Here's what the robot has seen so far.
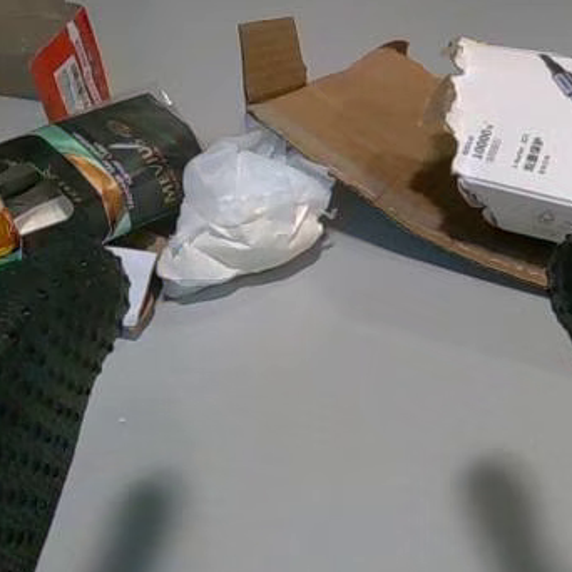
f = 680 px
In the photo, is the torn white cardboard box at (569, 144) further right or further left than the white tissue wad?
right
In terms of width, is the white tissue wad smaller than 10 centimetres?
yes
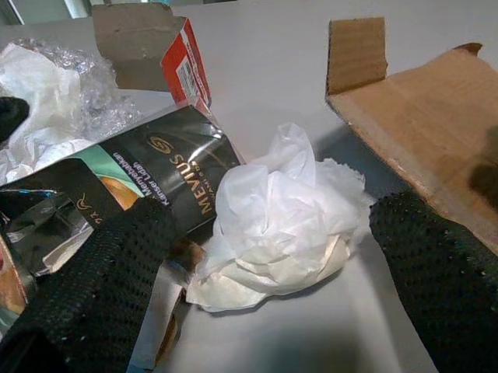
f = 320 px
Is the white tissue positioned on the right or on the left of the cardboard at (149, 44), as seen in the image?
right
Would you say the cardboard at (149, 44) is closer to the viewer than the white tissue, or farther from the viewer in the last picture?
farther
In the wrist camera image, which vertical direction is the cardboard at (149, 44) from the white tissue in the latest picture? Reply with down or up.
up
